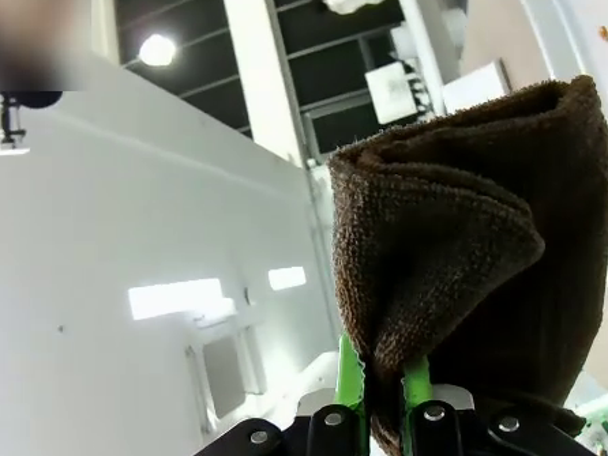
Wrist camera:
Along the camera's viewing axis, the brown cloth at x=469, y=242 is 0.1 m out.
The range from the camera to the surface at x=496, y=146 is 0.1 m.
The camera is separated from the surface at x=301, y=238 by 5.6 m.
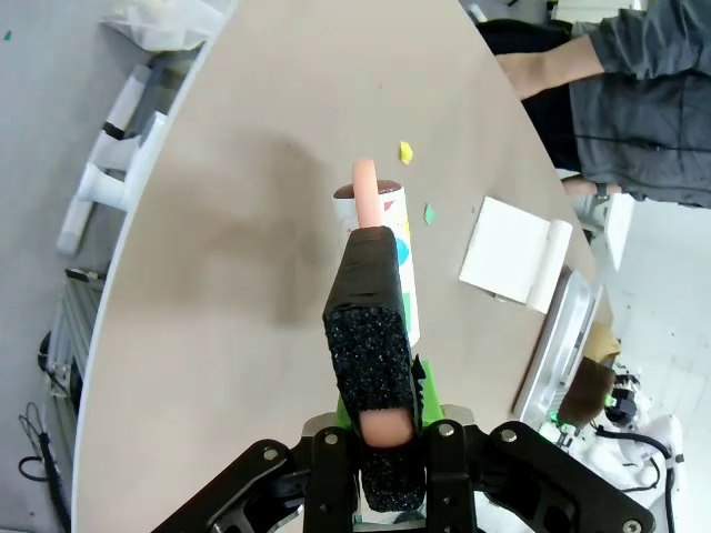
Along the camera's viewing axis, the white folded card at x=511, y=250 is 0.4 m out.
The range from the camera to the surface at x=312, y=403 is 0.3 m.
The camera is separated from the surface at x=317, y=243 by 0.3 m.
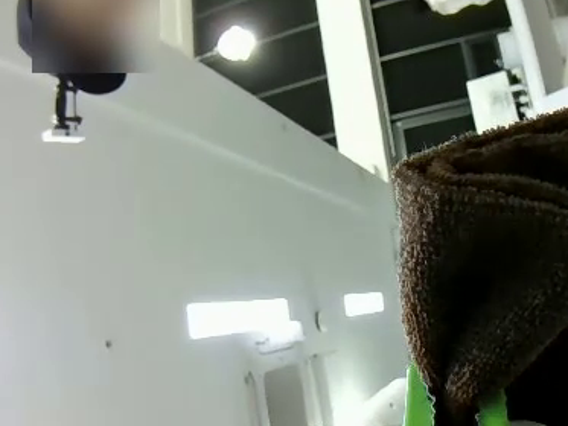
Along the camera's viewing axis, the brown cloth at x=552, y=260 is 0.1 m out.
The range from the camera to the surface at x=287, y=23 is 6.4 m.
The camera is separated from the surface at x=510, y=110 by 5.1 m.
